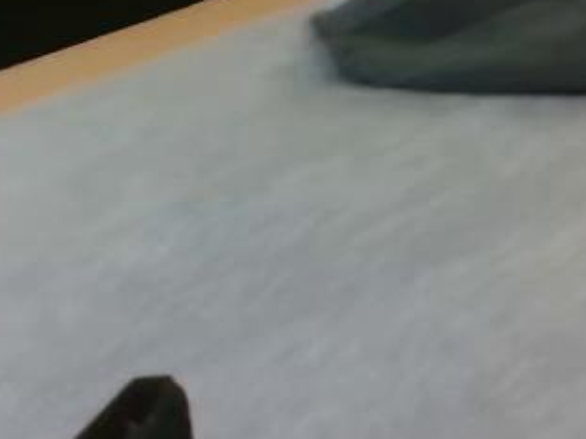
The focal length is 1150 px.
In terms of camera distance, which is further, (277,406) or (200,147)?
(200,147)

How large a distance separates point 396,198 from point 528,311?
93mm

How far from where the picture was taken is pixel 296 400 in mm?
463

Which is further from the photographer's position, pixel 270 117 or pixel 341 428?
pixel 270 117

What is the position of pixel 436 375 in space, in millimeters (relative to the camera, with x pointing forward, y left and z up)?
(460, -57, -63)

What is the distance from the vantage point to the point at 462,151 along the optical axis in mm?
553

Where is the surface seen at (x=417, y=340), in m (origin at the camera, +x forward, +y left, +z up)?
(0.474, -0.051, -0.050)

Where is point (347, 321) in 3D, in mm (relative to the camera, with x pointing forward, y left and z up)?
(487, -23, -43)

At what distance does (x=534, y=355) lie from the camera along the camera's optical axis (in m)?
0.458

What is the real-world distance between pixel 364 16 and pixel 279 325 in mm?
180

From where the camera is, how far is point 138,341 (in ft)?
1.630

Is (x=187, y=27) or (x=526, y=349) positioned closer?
(x=526, y=349)

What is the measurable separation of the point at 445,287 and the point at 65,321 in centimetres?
16.6

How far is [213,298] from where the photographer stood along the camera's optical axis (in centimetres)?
50.9

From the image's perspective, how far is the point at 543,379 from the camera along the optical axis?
1.473 feet

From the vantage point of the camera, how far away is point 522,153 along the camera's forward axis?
0.545 m

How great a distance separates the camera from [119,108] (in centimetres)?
61.9

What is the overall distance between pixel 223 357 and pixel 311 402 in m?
0.046

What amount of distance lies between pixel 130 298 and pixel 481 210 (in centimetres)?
16.3

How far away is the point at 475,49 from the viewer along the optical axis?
1.882 feet
